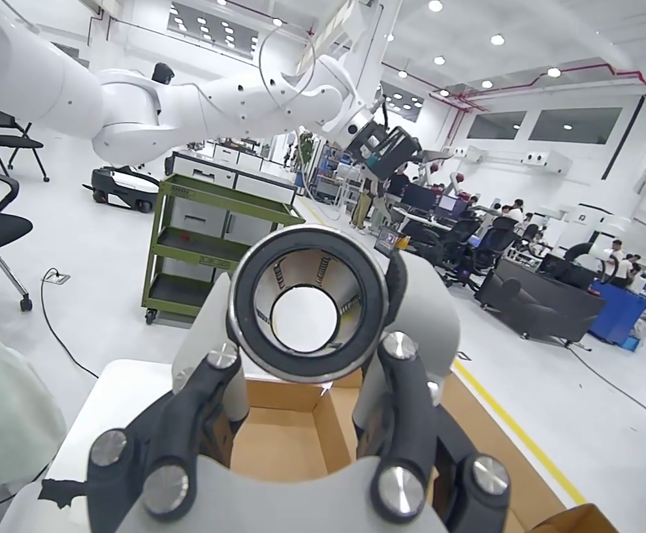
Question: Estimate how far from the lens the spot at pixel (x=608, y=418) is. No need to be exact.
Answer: Roughly 235 centimeters.

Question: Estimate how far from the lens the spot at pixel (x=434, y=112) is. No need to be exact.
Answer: Roughly 686 centimeters.

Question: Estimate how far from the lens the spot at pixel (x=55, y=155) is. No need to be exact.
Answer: Roughly 423 centimeters.

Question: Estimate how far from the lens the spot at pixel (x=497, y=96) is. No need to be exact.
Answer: Roughly 645 centimeters.

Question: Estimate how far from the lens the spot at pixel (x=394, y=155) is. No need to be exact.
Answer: Roughly 44 centimeters.

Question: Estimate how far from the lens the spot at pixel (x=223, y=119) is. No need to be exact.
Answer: Roughly 46 centimeters.

